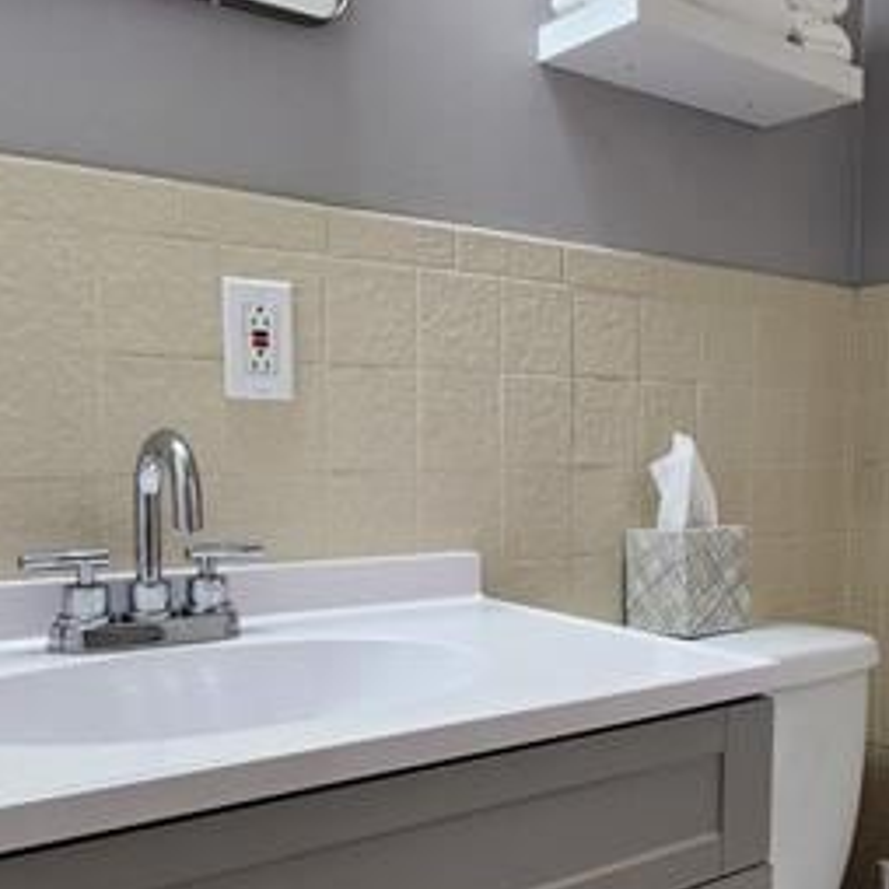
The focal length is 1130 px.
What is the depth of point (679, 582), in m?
1.336
